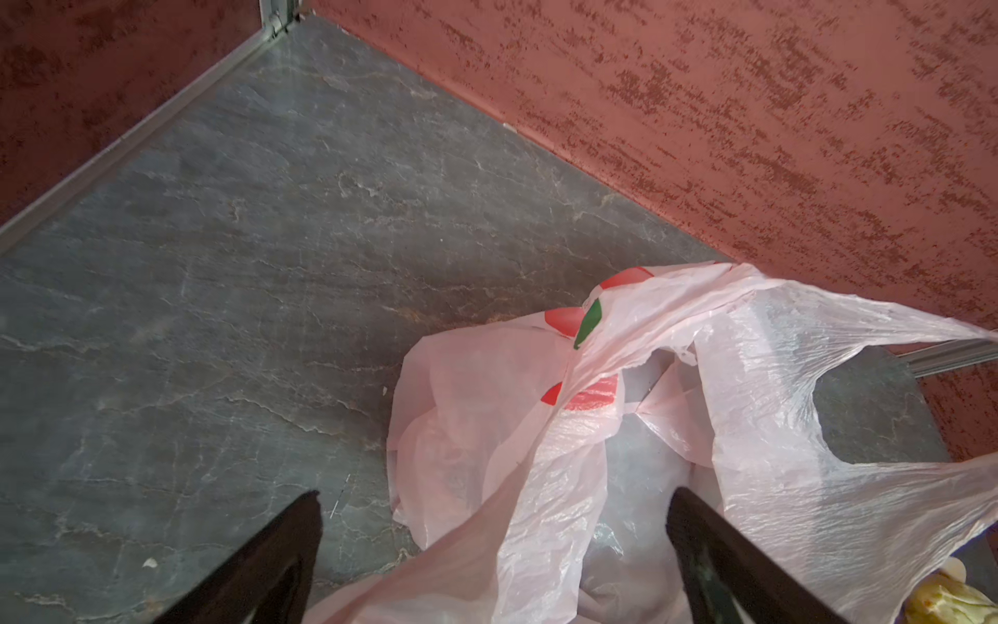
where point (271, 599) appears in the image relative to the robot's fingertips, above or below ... below
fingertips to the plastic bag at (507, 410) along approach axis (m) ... 0.08
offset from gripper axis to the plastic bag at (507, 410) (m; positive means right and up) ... (0.01, -0.04)
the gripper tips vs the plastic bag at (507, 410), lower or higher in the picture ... lower
